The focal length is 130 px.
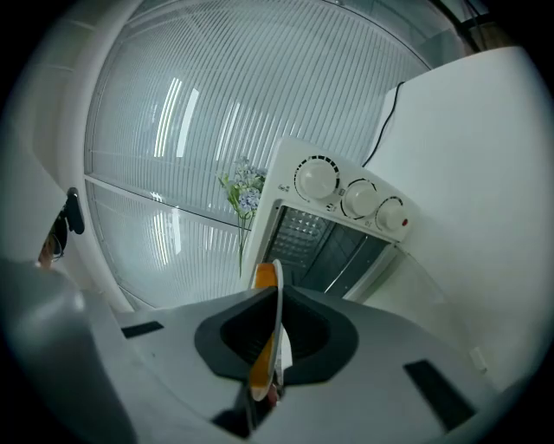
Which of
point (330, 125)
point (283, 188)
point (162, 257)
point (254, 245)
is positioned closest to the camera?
point (283, 188)

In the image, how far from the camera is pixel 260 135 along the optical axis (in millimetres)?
372

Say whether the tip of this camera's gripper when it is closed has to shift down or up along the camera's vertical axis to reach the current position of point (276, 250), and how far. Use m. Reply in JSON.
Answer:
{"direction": "down", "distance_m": 0.058}

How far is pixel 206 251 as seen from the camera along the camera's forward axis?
53.9cm

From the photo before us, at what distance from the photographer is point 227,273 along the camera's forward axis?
1.936ft

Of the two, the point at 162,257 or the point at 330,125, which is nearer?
the point at 330,125

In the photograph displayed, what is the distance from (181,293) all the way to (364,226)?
103.4cm

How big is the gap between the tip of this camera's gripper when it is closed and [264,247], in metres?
0.087

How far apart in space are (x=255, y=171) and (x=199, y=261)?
0.539 m

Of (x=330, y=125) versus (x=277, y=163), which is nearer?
(x=277, y=163)

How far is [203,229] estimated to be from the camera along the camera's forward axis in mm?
496

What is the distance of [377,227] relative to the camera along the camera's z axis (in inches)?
6.53

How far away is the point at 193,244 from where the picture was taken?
527 millimetres

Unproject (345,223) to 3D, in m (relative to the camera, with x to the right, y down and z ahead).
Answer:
(0.094, 0.002, 0.170)

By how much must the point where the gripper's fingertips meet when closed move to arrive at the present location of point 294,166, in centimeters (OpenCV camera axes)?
(2.5, -11.3, 3.0)

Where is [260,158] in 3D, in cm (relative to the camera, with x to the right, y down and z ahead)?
(-5.7, -20.9, 40.1)

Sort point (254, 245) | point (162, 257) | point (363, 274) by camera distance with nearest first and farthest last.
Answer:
point (254, 245) < point (363, 274) < point (162, 257)

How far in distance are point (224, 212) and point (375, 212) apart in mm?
462

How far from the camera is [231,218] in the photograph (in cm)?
47.8

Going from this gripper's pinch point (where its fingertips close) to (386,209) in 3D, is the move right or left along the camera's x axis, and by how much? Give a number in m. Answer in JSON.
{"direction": "right", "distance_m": 0.153}

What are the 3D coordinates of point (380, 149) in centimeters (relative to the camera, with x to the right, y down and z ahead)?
(30.8, -21.9, 30.5)

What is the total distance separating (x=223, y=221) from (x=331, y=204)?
426mm

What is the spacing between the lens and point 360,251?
0.211 metres

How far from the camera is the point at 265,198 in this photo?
0.154m

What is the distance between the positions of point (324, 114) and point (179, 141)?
511mm

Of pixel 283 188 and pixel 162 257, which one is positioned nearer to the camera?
pixel 283 188

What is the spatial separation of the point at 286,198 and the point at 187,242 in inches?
22.68
